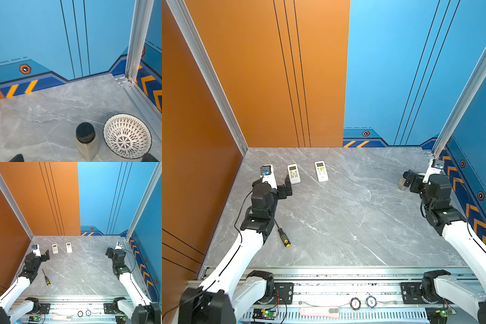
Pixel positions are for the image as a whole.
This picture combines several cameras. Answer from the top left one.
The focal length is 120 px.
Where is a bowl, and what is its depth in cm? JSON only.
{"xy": [127, 135], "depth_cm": 33.6}
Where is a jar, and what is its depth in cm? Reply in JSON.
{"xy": [86, 141], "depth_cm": 25.6}
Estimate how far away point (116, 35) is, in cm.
47.3
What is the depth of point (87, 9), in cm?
39.7
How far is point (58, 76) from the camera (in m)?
0.533
